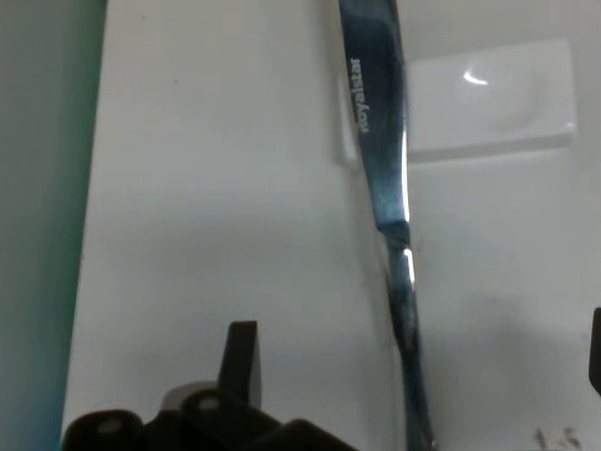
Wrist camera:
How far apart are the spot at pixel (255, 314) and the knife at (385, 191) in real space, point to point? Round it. Around 6 cm
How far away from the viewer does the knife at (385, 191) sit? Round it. Around 25 cm
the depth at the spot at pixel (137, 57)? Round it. Around 30 cm
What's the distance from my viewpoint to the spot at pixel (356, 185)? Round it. Around 27 cm
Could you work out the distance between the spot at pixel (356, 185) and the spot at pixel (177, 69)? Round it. Around 8 cm
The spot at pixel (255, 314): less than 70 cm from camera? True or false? True
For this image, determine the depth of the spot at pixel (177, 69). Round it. Around 29 cm
